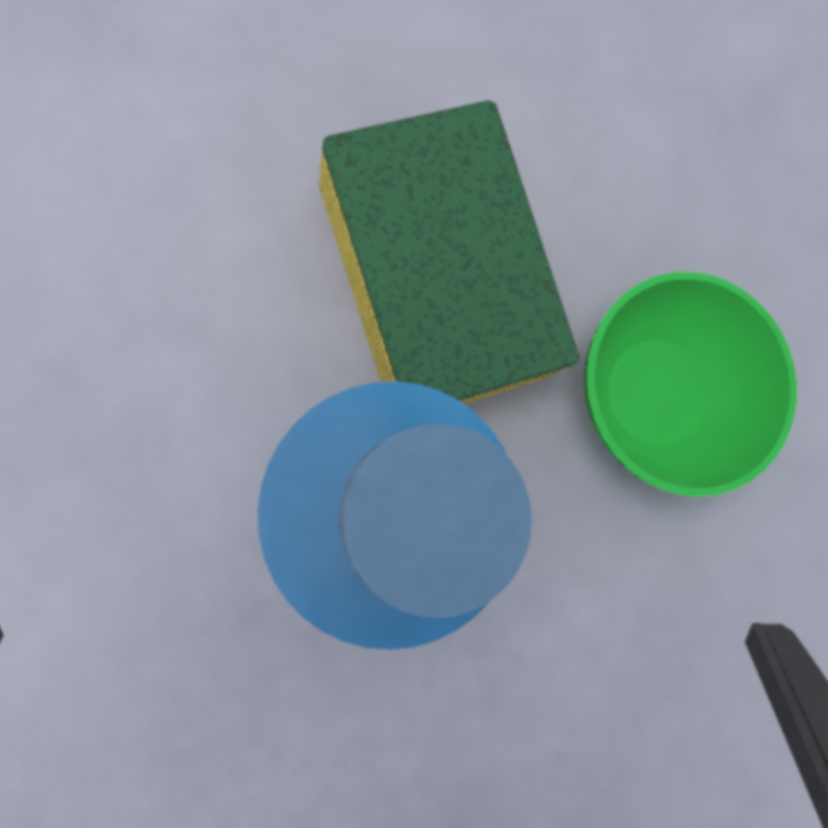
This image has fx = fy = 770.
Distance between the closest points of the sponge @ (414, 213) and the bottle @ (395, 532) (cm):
0.7 cm
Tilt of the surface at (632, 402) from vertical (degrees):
90 degrees
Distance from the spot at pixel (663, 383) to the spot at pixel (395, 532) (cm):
22.5 cm
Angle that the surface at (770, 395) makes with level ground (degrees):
70 degrees
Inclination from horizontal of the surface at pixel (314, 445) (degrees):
64 degrees
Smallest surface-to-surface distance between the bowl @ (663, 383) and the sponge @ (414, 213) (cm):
0.5 cm
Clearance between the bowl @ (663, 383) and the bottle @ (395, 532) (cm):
6.1 cm
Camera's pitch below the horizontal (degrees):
79 degrees
